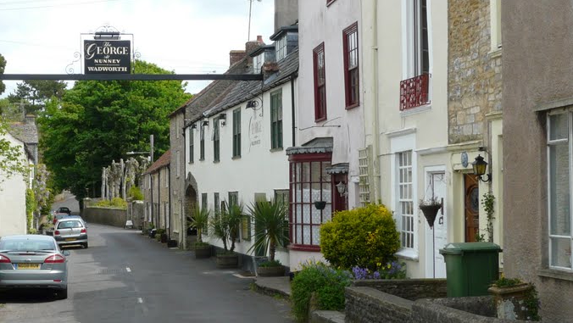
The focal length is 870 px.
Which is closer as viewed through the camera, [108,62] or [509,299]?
[509,299]

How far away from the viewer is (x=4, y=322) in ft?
54.2

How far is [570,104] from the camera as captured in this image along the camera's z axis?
9553 mm

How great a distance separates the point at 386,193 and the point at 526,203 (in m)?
7.48

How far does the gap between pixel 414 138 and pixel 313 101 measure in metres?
7.01

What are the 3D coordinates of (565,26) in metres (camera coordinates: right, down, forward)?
(3.03, -1.46, 9.68)

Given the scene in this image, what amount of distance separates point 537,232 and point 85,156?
6442 centimetres

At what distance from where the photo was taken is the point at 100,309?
18.5 m

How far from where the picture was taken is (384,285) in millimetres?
14111

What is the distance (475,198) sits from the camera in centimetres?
1402

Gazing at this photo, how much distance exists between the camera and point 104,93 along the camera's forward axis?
67764mm

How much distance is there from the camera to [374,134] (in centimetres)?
1819

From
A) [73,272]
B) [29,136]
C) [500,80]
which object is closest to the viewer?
[500,80]

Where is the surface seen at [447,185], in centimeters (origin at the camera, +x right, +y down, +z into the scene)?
(270, 40, 1475)

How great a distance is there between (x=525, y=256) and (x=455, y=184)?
411 centimetres

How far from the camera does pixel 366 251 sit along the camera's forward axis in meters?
16.9

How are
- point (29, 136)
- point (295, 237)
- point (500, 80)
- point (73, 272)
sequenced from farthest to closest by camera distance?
1. point (29, 136)
2. point (73, 272)
3. point (295, 237)
4. point (500, 80)

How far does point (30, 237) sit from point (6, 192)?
16.6 metres

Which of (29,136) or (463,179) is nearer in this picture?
(463,179)

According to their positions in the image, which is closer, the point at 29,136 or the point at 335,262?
the point at 335,262

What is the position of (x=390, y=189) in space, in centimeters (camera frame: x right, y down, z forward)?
(208, 56, 1762)

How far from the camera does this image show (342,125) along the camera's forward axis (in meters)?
20.5

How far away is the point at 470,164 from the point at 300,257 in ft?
31.3
